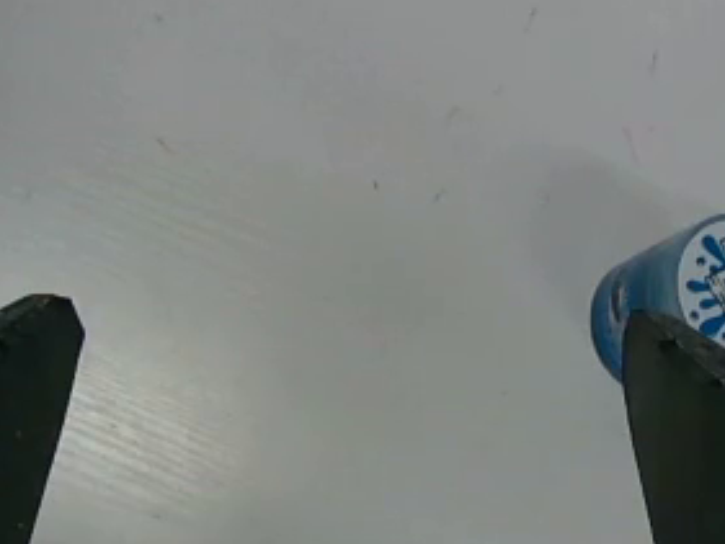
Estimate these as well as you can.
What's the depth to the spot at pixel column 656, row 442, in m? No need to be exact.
around 0.13 metres

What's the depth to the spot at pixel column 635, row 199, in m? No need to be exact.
around 0.45 metres

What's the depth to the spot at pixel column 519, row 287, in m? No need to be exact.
around 0.43 metres

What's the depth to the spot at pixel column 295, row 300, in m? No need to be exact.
around 0.41 metres

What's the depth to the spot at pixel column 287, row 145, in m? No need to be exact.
around 0.42 metres

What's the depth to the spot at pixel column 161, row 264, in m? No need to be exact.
around 0.40 metres

